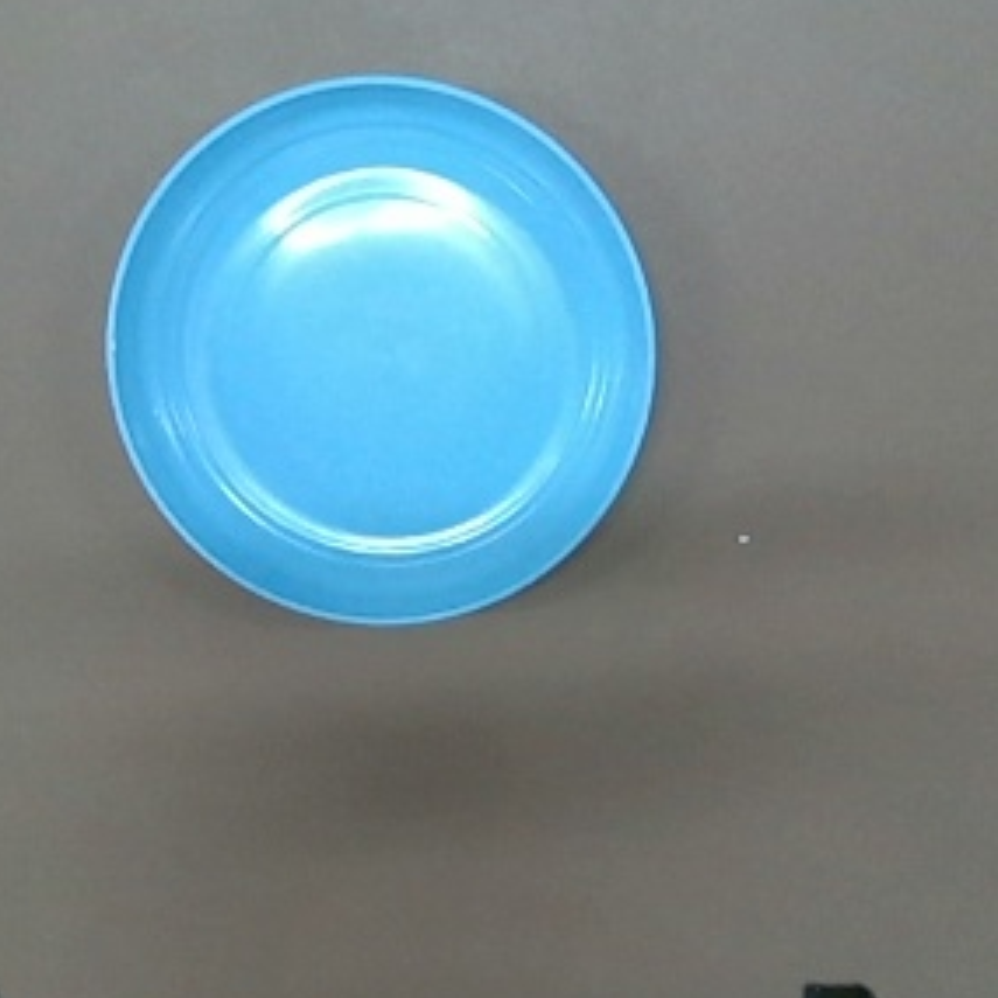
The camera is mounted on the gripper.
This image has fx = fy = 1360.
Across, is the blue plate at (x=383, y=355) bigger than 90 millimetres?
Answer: yes
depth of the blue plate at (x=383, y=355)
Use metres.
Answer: around 0.507 metres
